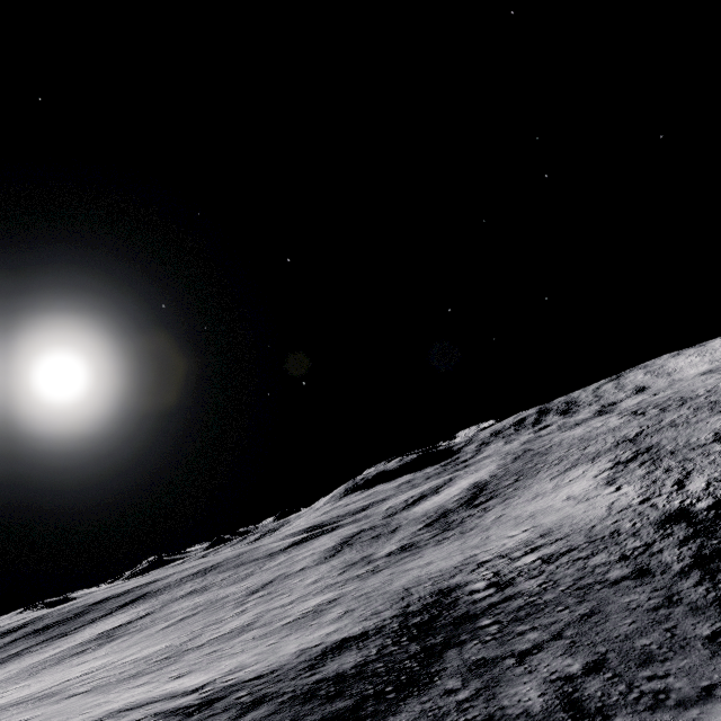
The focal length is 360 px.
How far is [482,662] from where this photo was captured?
1182 cm

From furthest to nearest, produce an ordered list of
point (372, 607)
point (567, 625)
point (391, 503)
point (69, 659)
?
1. point (391, 503)
2. point (69, 659)
3. point (372, 607)
4. point (567, 625)

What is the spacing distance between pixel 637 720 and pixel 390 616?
11730 millimetres

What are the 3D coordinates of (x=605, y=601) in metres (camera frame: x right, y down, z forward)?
(9.15, 8.98, 13.46)

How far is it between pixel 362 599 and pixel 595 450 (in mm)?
36827

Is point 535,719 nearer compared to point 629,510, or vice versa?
point 535,719

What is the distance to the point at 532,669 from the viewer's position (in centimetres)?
1083

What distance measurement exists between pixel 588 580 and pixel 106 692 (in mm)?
23642

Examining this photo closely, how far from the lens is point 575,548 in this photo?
63.5 ft

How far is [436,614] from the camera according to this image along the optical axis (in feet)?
54.3

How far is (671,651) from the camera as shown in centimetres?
993

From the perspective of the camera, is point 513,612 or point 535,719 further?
point 513,612

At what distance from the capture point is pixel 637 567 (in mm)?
15242

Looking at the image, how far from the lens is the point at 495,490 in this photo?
148 feet

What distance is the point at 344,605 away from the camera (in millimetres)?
21734

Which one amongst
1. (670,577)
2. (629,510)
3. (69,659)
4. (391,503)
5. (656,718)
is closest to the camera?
(656,718)

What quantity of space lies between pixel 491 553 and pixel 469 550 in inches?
109

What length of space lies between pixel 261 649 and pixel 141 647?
17.8 metres

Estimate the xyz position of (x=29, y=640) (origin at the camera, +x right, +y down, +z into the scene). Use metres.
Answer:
(-52.37, 44.34, 57.09)

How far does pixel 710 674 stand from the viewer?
884 cm

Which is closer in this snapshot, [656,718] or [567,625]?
[656,718]

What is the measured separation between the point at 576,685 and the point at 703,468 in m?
22.9

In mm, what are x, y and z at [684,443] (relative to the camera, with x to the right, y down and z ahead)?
(29480, 7537, 32812)
